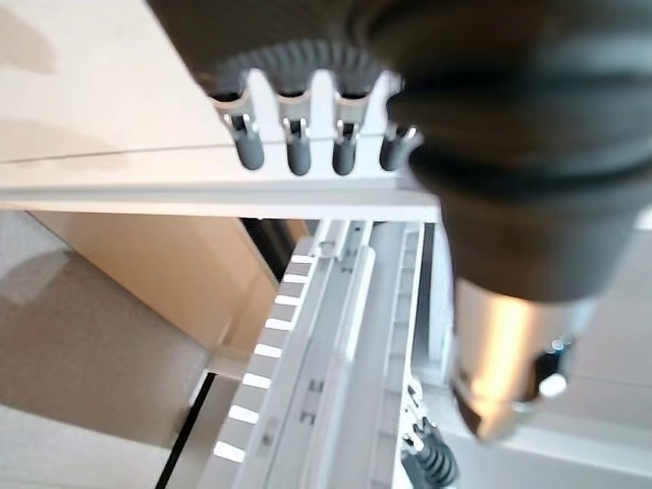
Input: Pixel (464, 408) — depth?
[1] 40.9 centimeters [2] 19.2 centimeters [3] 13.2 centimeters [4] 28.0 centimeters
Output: 3
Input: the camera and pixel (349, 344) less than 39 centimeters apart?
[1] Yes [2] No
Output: 1
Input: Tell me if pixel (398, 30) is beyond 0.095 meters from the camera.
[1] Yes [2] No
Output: 2
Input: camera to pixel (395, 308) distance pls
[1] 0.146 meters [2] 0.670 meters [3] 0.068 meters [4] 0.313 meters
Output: 4
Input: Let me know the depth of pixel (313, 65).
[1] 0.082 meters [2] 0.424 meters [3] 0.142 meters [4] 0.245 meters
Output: 1
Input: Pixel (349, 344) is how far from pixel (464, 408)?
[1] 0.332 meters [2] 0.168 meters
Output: 2
